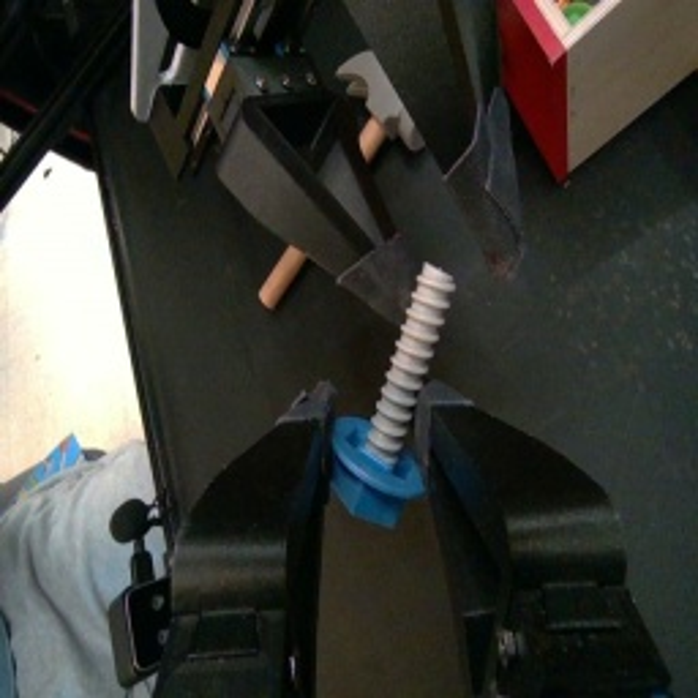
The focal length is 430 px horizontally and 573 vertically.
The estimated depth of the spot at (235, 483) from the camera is 0.086 metres.
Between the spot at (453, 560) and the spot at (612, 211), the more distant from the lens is the spot at (612, 211).
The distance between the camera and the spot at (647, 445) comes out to 0.220 metres.
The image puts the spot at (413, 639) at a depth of 0.255 metres.
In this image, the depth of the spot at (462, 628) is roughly 0.101 metres.
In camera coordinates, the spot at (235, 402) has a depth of 0.346 metres.
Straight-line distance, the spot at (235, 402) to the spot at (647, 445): 0.277 metres.
